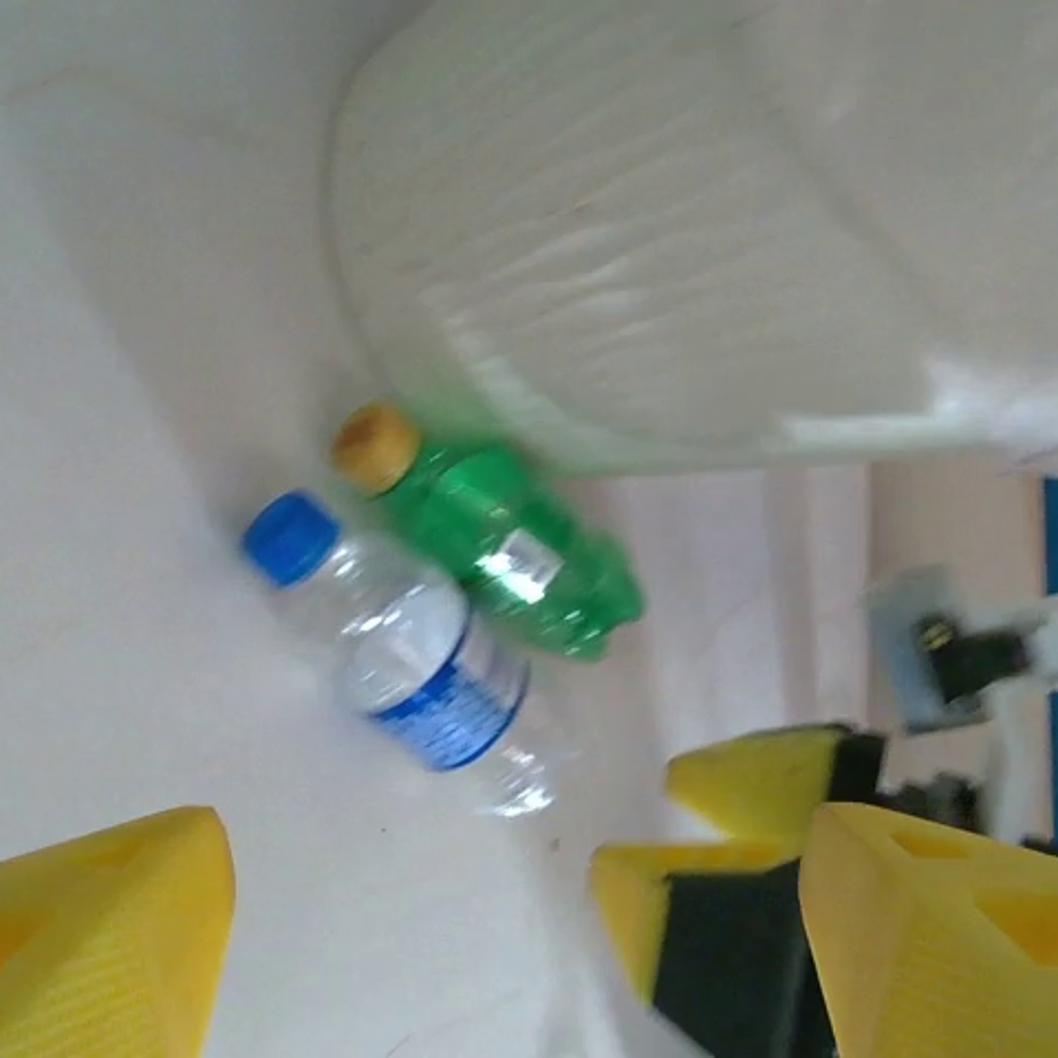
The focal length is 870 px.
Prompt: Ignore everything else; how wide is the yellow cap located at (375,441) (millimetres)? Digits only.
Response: 30

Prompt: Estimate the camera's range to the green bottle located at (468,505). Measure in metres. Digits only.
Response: 0.321

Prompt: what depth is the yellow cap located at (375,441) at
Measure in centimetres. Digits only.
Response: 30.8

